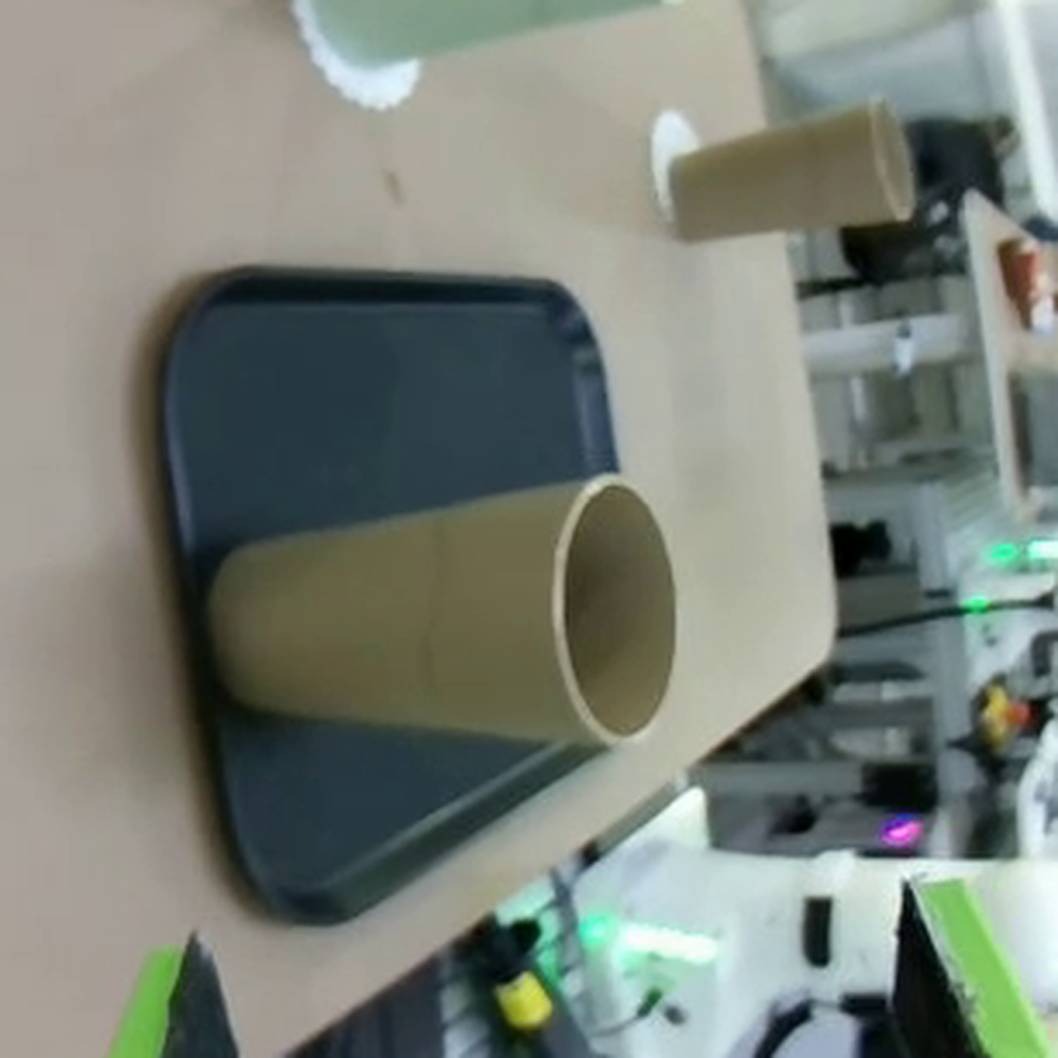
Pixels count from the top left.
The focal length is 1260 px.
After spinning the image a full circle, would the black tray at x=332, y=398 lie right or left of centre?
Left
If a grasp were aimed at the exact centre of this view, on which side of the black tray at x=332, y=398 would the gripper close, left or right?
Right
